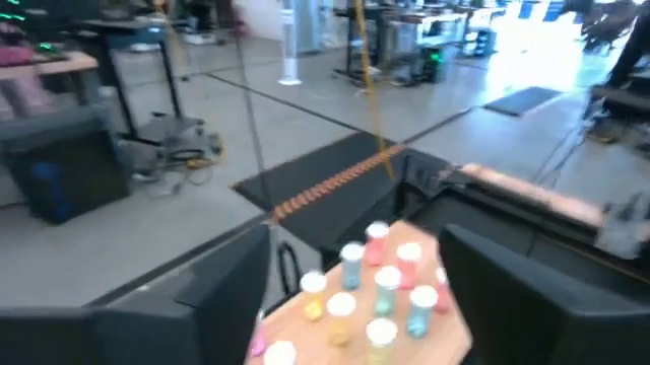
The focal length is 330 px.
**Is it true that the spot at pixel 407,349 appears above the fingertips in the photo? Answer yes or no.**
no

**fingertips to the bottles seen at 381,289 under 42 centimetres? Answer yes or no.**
yes

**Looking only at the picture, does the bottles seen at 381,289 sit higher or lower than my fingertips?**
lower

